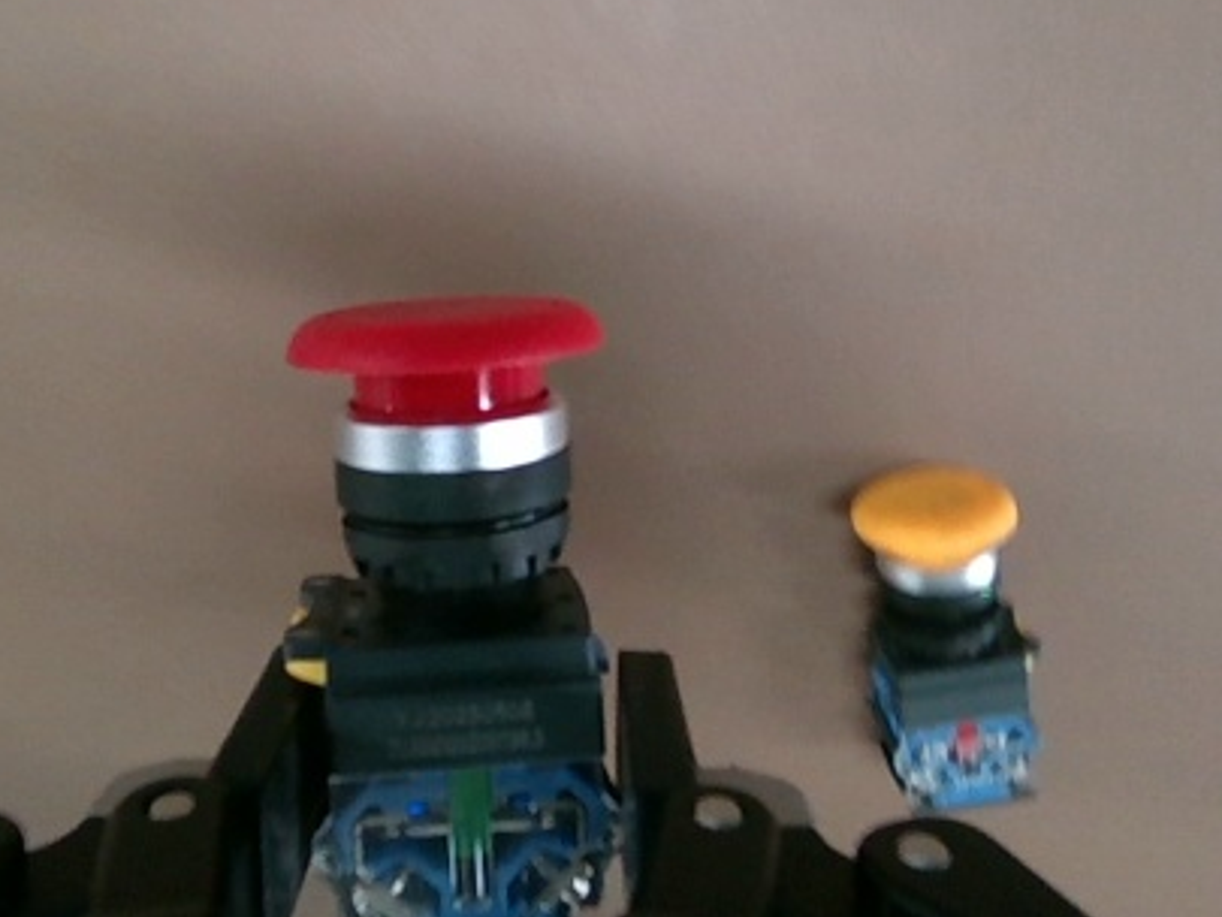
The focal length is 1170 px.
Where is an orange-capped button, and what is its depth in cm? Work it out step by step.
Pixel: (933, 637)
Endpoints: (929, 468), (968, 806)
Apparent size = √((968 − 929)² + (806 − 468)²) = 340 px
True size ≈ 8.6 cm
Distance = focal length × true size ÷ apparent size = 1170 × 8.6 ÷ 340 = 29.6 cm
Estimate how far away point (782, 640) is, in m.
0.317
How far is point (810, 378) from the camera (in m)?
0.304
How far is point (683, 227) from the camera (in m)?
0.297
